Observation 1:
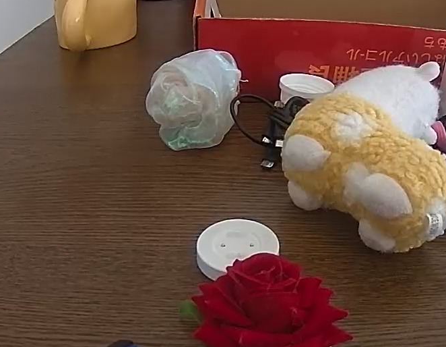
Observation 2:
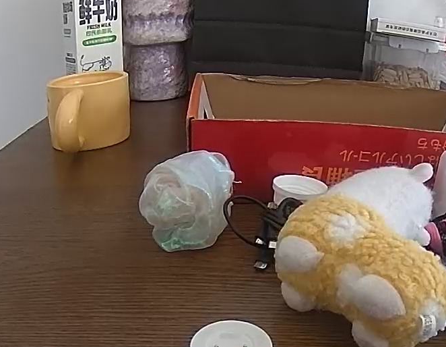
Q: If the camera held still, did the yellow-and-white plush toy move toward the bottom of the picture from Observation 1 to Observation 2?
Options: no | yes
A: yes
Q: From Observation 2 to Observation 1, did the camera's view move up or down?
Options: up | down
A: down
